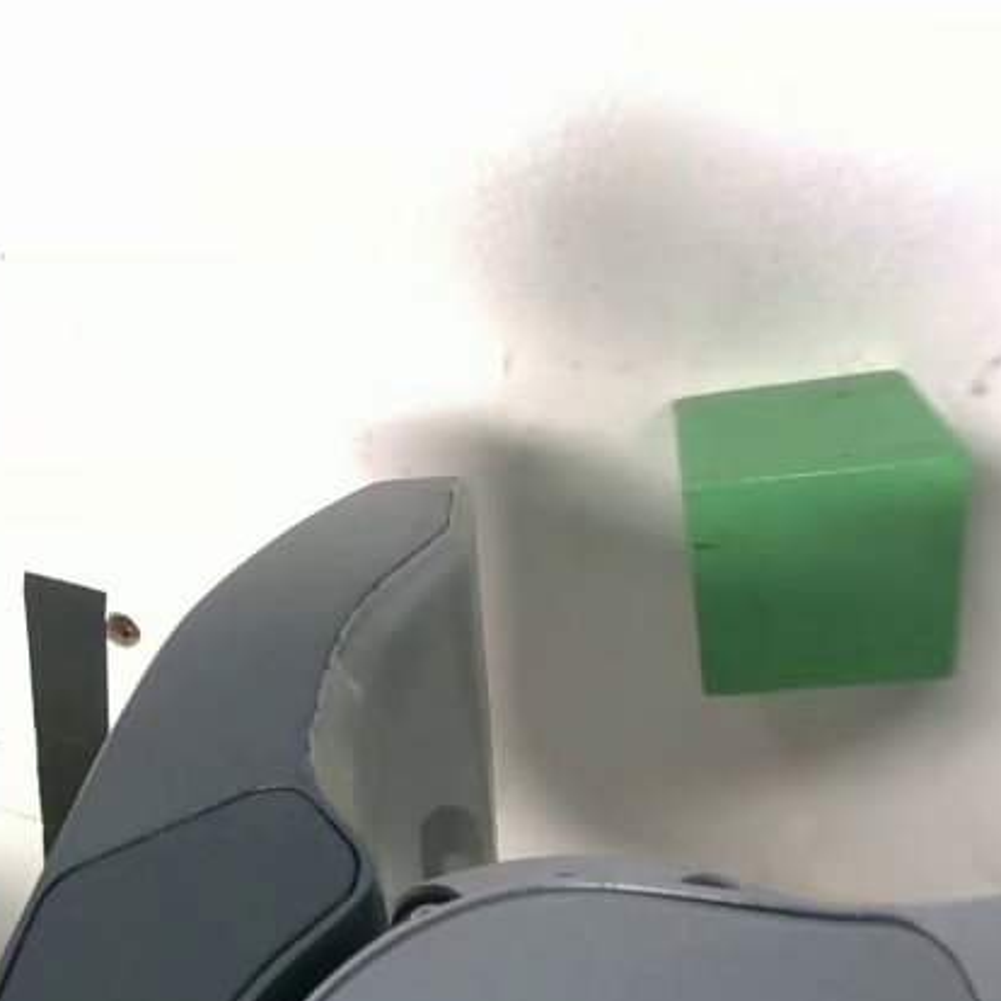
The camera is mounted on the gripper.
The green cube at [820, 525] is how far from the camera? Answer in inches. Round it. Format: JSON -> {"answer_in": 6}
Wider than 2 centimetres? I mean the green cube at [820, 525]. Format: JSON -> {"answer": true}
